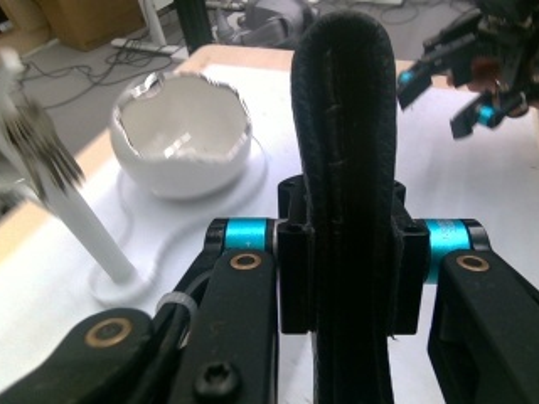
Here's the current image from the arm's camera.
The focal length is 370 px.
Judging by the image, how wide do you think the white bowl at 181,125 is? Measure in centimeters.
Probably around 12.4 cm.
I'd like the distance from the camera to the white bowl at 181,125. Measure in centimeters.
Approximately 40.9 cm.
